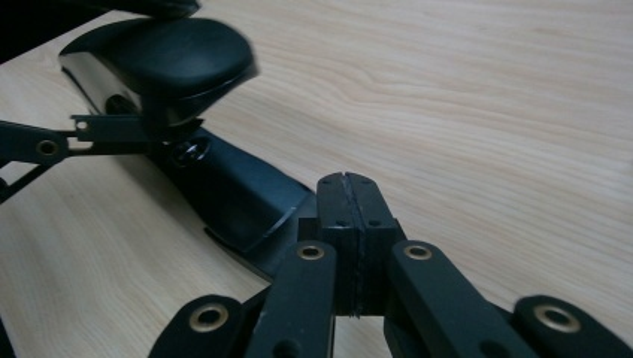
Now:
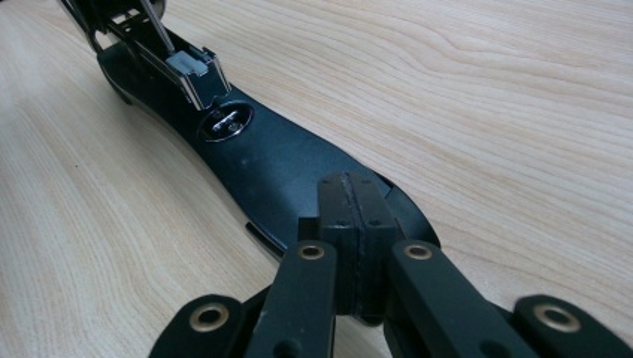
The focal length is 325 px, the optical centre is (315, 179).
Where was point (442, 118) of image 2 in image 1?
[358, 138]
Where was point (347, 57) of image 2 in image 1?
[290, 94]
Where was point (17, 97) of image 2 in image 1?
hidden
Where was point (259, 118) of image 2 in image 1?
[215, 148]
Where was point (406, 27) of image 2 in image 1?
[339, 67]
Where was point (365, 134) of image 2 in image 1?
[299, 155]
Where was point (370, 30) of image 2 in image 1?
[311, 71]
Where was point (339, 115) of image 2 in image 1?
[281, 141]
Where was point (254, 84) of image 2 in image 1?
[216, 120]
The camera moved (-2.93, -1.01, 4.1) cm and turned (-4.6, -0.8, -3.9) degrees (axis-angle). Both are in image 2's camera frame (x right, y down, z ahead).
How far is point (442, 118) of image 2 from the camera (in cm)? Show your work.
Same point in image 1: (358, 138)
Lens distortion: small
With the camera's turn undone = (358, 138) rotated by (4.6, 0.8, 3.9) degrees = (367, 114)
Disparity in x = 367 − 442 = -75 px
Pixels from centre = 367 − 315 = 52 px
Depth = (focal length × move right − pixels from centre × move ahead) ÷ disparity = (325 × (-2.93) − 52 × 4.1) ÷ (-75) = (-952.25 − 213.2) ÷ (-75) = -1165.45 ÷ (-75) = 15.5 cm
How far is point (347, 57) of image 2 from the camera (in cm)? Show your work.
Same point in image 1: (290, 94)
Lens distortion: small
With the camera's turn undone = (290, 94) rotated by (4.6, 0.8, 3.9) degrees = (301, 64)
Disparity in x = 301 − 347 = -46 px
Pixels from centre = 301 − 315 = -14 px
Depth = (focal length × move right − pixels from centre × move ahead) ÷ disparity = (325 × (-2.93) − (-14) × 4.1) ÷ (-46) = (-952.25 − (-57.4)) ÷ (-46) = -894.85 ÷ (-46) = 19.5 cm
